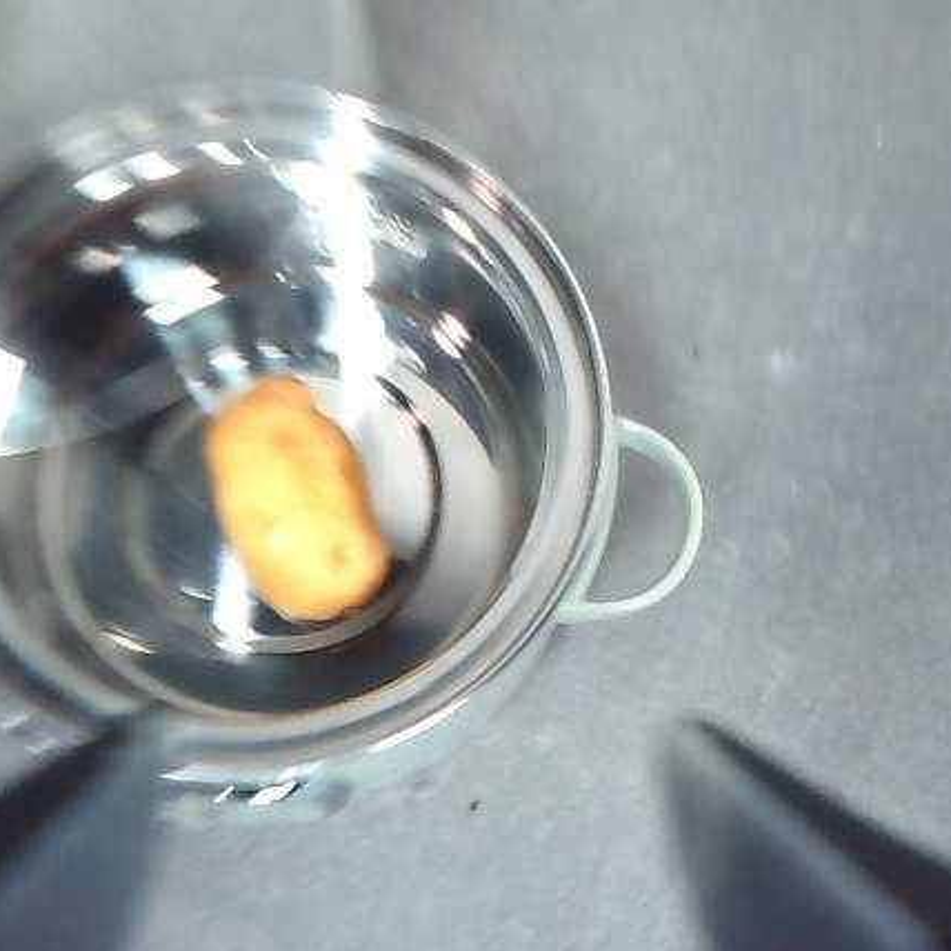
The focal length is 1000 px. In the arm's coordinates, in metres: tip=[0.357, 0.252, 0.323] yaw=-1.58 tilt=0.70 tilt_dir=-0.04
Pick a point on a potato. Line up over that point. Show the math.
Potato: pixel (294, 496)
Spot straight below the gripper: (406, 823)
Offset right in the image ≈ -0.042 m
Offset up in the image ≈ 0.105 m
Image right, in the arm's axes = (cos(yaw), sin(yaw)) = (cos(-1.58), sin(-1.58)) = (-0.009, -1.000)
Image up, in the arm's axes = (-sin(yaw), cos(yaw)) = (1.000, -0.009)
Move = offset right · image right + offset up · image up = -0.042 · (-0.009, -1.000) + 0.105 · (1.000, -0.009) = (0.105, 0.041) m
Goal = tip + move = (0.357, 0.252) + (0.105, 0.041) = (0.462, 0.293) m
Distance to move = √(0.105² + 0.041²) = 0.113 m
Lined up before the move (within 0.02 m)? 0.113 ≥ 0.02, so no
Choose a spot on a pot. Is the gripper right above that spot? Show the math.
Pot: pixel (594, 445)
Spot straight below the gripper: (406, 823)
Offset right in the image ≈ 0.058 m
Offset up in the image ≈ 0.114 m
Image right, in the arm's axes = (cos(yaw), sin(yaw)) = (cos(-1.58), sin(-1.58)) = (-0.009, -1.000)
Image up, in the arm's axes = (-sin(yaw), cos(yaw)) = (1.000, -0.009)
Move = offset right · image right + offset up · image up = 0.058 · (-0.009, -1.000) + 0.114 · (1.000, -0.009) = (0.113, -0.059) m
Goal = tip + move = (0.357, 0.252) + (0.113, -0.059) = (0.470, 0.193) m
Distance to move = √(0.113² + (-0.059)²) = 0.127 m
Lined up (within 0.02 m)? 0.127 ≥ 0.02, so no
